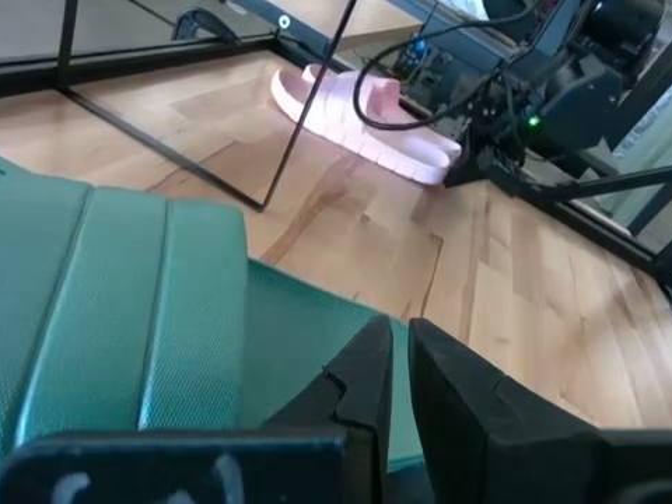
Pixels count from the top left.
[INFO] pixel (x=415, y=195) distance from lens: 0.552 m
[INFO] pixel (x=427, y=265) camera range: 0.433 m
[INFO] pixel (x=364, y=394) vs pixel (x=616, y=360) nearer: Pixel (x=364, y=394)
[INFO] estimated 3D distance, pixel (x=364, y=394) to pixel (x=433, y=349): 0.023 m
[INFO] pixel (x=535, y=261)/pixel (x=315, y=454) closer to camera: Pixel (x=315, y=454)
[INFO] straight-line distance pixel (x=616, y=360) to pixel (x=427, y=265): 0.233 m
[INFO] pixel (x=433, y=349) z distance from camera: 0.084 m
